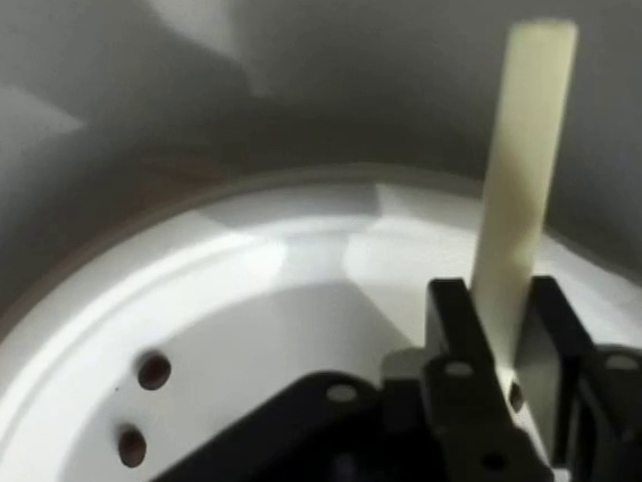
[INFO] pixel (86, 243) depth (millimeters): 221
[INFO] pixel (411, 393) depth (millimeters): 131
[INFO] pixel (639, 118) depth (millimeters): 214
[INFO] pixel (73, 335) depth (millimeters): 206
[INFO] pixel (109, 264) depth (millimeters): 202
